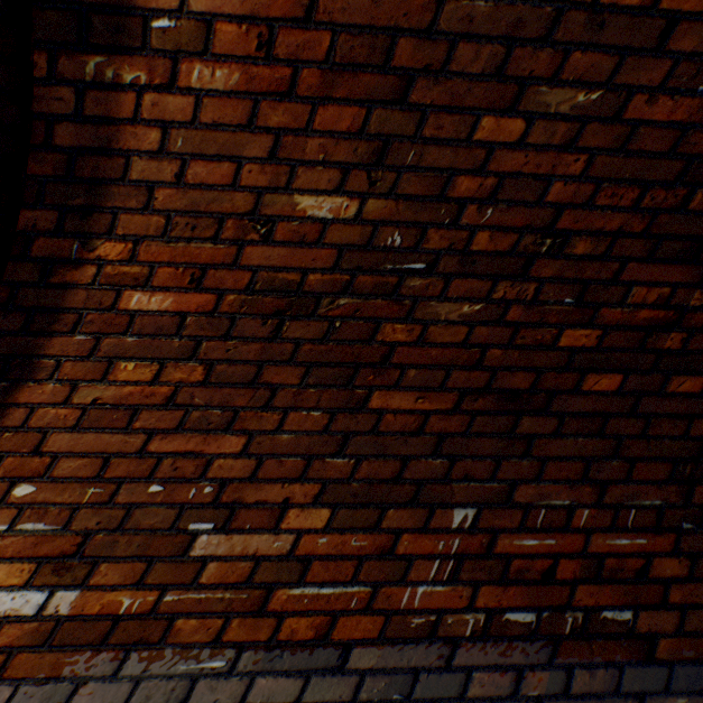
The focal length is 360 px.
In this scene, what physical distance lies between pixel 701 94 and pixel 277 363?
1.65 m

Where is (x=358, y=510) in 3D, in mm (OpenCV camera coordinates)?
(25, 567, 1272)

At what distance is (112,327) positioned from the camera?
1.28 metres

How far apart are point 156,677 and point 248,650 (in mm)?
284

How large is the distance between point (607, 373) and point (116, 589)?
6.24 ft

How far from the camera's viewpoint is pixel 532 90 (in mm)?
1123

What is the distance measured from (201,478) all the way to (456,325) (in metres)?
1.07

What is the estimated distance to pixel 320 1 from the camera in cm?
101

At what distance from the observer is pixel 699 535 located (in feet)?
4.34

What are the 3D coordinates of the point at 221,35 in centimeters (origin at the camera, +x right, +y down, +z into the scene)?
(-37, -91, 104)

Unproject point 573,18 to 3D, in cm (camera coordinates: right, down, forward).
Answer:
(64, -96, 104)

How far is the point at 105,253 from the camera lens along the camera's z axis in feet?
4.08

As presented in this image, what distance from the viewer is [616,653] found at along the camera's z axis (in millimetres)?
1205

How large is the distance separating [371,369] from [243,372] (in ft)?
1.54

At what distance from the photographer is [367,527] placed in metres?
1.26

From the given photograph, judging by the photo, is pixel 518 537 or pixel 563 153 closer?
pixel 563 153

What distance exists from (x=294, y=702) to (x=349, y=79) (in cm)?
193

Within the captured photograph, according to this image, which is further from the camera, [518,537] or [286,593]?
[518,537]

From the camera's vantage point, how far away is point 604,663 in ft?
3.92

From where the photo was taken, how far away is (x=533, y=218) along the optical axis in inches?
50.1

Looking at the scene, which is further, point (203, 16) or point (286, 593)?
point (286, 593)
